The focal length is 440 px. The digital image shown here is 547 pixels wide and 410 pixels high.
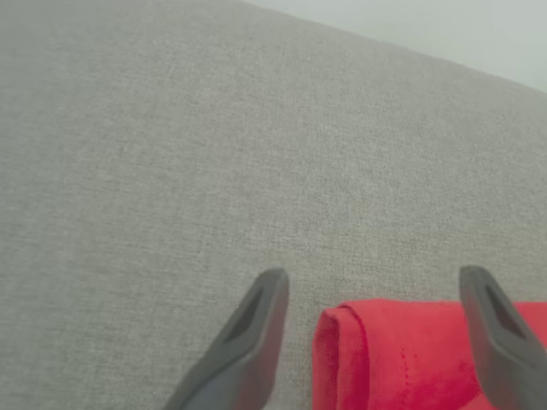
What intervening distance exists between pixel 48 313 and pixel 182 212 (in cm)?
6.2

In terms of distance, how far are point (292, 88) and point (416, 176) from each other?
0.320 feet

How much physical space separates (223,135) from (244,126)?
0.014 metres

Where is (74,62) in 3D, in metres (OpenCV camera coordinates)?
(-0.102, -0.074, 0.268)

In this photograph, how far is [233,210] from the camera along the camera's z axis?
0.205 metres

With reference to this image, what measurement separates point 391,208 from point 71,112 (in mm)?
160

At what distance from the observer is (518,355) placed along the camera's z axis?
0.066m

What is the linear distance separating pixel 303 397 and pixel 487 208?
151 mm

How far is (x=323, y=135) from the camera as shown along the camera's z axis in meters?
0.254

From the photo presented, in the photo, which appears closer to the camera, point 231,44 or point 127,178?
point 127,178

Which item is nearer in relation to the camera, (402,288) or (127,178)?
(402,288)

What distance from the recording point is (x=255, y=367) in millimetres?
82

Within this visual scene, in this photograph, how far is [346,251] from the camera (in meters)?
0.195

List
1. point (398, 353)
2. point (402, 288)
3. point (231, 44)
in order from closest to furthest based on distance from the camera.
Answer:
point (398, 353)
point (402, 288)
point (231, 44)

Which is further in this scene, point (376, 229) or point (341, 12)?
point (341, 12)

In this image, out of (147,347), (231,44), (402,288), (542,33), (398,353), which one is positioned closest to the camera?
(398,353)

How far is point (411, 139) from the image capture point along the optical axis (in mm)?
266

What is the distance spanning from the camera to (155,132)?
9.26 inches

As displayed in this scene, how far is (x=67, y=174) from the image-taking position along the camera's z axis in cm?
20.8

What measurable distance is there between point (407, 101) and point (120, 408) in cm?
25.1

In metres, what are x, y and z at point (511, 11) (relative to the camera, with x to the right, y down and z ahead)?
(0.294, -0.247, 0.514)

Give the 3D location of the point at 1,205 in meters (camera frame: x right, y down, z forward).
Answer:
(-0.102, 0.001, 0.194)

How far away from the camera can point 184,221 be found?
19.7cm
